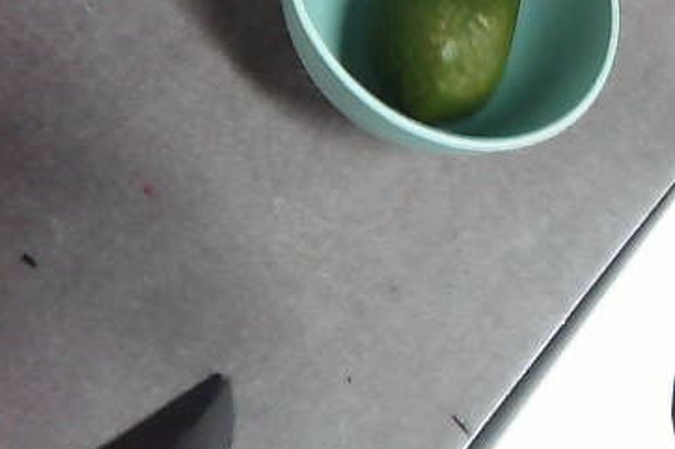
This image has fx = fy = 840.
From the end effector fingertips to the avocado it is 21 cm.
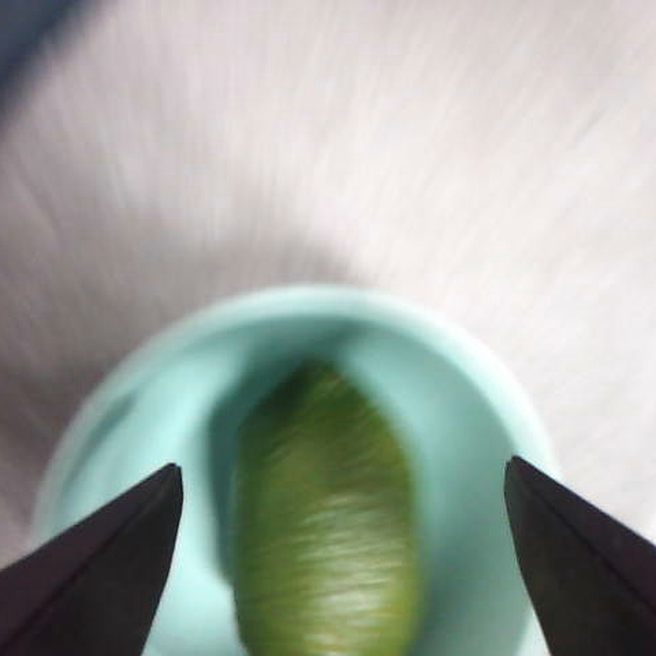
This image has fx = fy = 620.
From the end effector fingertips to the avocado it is 3 cm.
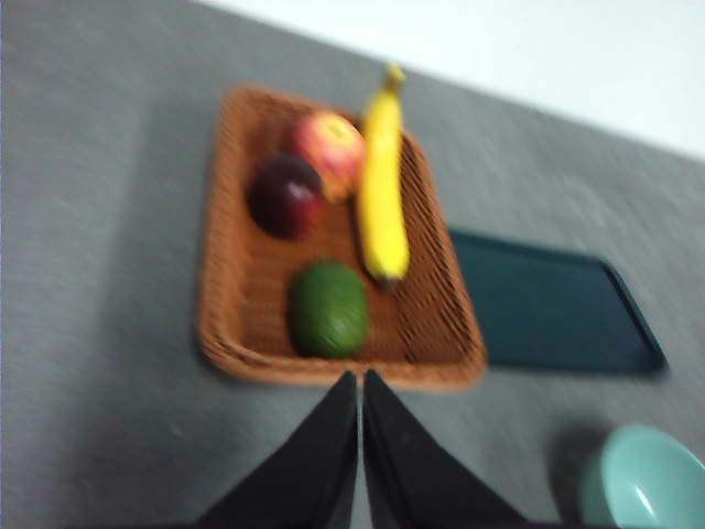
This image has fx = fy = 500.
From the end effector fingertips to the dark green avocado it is 21 cm.
